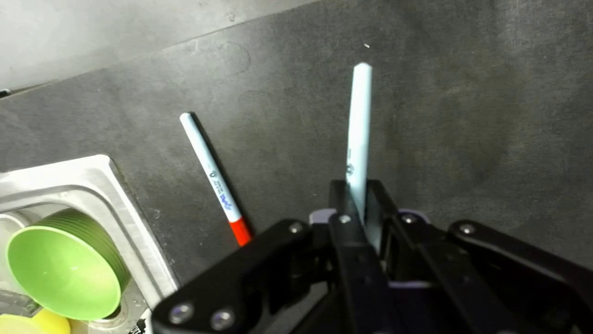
From where this photo was taken, how far away is the surface at (234, 194)?
~28.1 cm
How distant is the red-capped marker at (211, 170) from the surface at (234, 194)?
~2.9 cm
Estimate the camera's range to the red-capped marker at (211, 170).
~26.8 cm
Can you tell how far the surface at (547, 188) is from the camera?
~24.2 cm
How far apart, point to point, are the surface at (115, 70) and the surface at (205, 108)?
~7.1 cm
